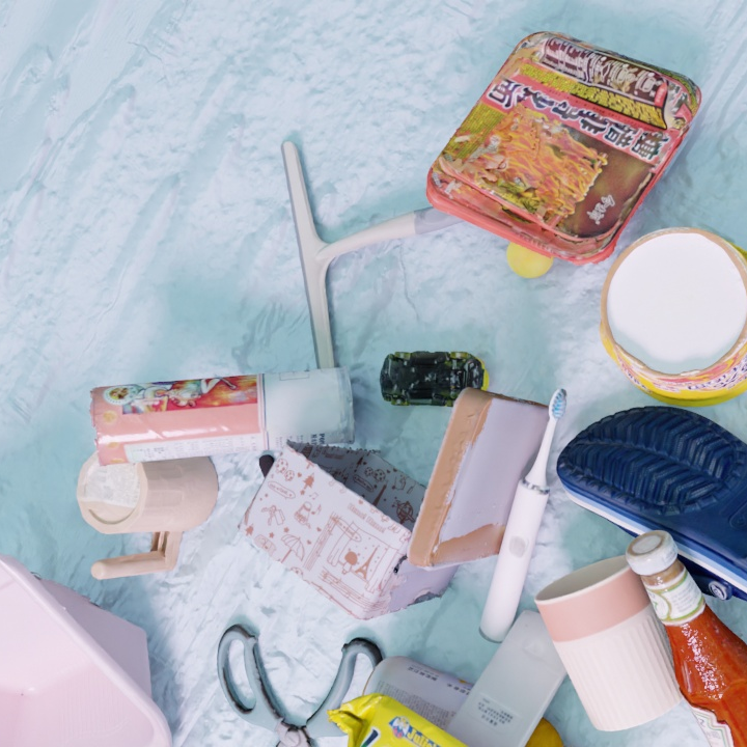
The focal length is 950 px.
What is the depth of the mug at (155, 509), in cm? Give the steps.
Edges: (76, 498), (217, 498)
Physical span across the view: about 13.1 cm
Span in the image = 217 - 76 = 141 px
Distance = focal length * physical span / span in the image = 950 * 13.1 / 141 = 88.3 cm
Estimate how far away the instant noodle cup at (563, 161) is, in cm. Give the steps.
Edges: (614, 51), (518, 244)
Physical span across the view: about 17.2 cm
Span in the image = sqrt((614 - 518)^2 + (244 - 51)^2) = 216 px
Distance = focal length * physical span / span in the image = 950 * 17.2 / 216 = 75.6 cm
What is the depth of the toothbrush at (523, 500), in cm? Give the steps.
Edges: (560, 389), (491, 641)
Physical span across the view: about 20.8 cm
Span in the image = sqrt((560 - 491)^2 + (641 - 389)^2) = 261 px
Distance = focal length * physical span / span in the image = 950 * 20.8 / 261 = 75.7 cm
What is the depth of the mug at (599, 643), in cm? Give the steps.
Edges: (577, 569), (648, 722)
Physical span across the view: about 12.9 cm
Span in the image = sqrt((648 - 577)^2 + (722 - 569)^2) = 169 px
Distance = focal length * physical span / span in the image = 950 * 12.9 / 169 = 72.5 cm
